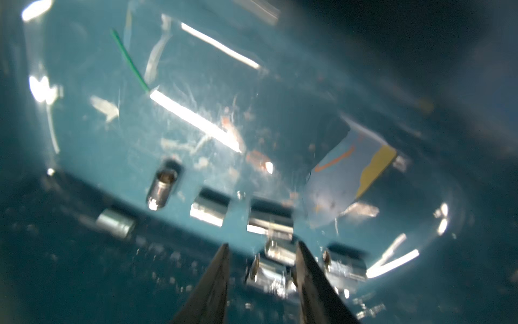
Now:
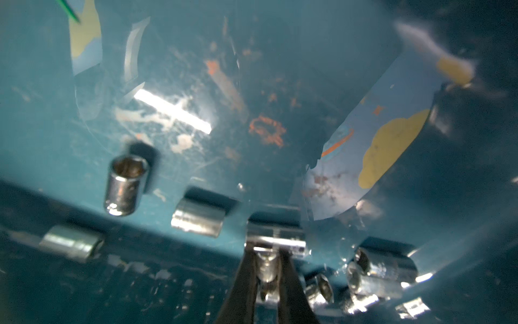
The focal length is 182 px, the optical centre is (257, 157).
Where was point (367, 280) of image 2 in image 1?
[329, 273]
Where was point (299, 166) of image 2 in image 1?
[279, 184]
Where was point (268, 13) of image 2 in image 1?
[260, 95]
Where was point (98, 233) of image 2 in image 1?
[133, 218]
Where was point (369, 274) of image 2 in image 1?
[330, 269]
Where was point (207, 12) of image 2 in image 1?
[224, 91]
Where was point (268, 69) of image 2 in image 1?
[259, 124]
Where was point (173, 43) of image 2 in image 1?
[203, 106]
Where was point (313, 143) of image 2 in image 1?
[288, 170]
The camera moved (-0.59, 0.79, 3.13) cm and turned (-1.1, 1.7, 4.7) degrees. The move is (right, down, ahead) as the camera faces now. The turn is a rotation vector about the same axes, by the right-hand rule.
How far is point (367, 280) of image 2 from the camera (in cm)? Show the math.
Same point in image 1: (329, 273)
Lens distortion: small, but non-square pixels can throw off triangulation
Estimated depth ≈ 8.7 cm
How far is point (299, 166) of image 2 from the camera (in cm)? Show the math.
Same point in image 1: (279, 184)
Lens distortion: small
With the camera's turn undone = (279, 184) rotated by (1.1, -1.7, -4.7) degrees = (275, 179)
Disparity in x = 275 − 299 = -24 px
Pixels from centre = 275 − 257 = 18 px
Depth = (focal length × move right − pixels from centre × move ahead) ÷ disparity = (182 × (-0.59) − 18 × 3.13) ÷ (-24) = (-107.38 − 56.34) ÷ (-24) = -163.72 ÷ (-24) = 6.8 cm
